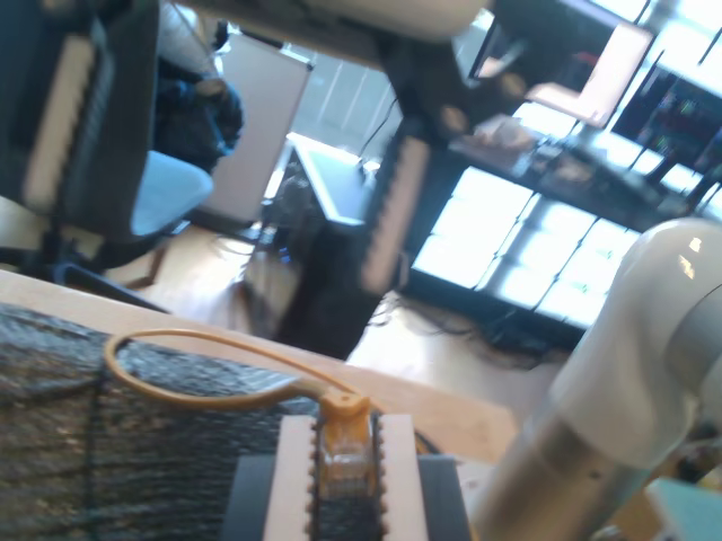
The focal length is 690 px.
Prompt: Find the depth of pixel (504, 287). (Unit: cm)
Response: It's 288.2cm away.

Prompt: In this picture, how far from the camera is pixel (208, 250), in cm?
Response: About 231.0cm from the camera.

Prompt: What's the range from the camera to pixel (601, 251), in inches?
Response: Roughly 111.4in from the viewpoint.

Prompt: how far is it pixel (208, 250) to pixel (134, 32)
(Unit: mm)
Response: Looks like 1333mm.

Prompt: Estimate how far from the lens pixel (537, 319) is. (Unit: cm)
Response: Around 296.4cm.

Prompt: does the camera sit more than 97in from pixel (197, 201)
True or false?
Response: False

